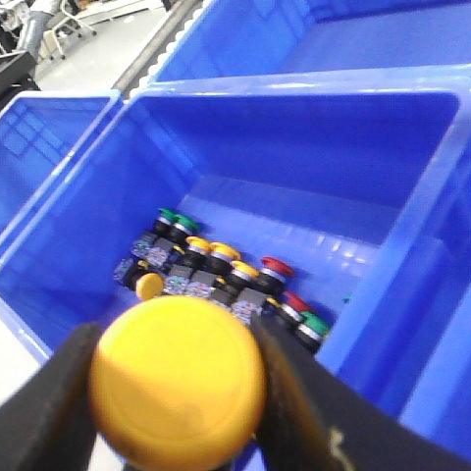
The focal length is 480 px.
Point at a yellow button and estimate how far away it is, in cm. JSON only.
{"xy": [179, 372], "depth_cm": 9.9}
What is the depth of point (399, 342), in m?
0.278
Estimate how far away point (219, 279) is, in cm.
53.5
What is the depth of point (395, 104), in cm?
36.3
